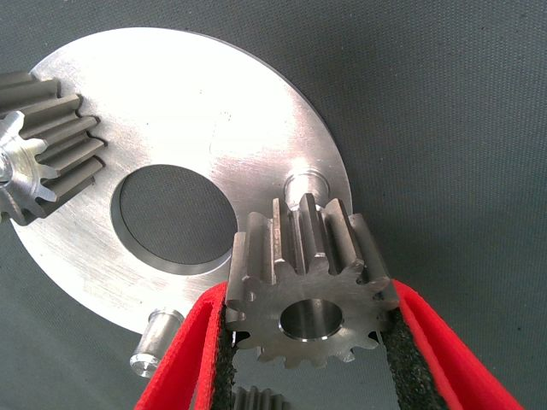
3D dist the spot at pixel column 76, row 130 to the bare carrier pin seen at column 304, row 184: 7.4 centimetres
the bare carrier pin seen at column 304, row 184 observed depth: 11.1 centimetres
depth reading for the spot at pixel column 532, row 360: 16.4 centimetres
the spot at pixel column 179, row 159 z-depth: 11.7 centimetres
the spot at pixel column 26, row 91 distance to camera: 9.4 centimetres
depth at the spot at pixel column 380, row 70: 10.5 centimetres
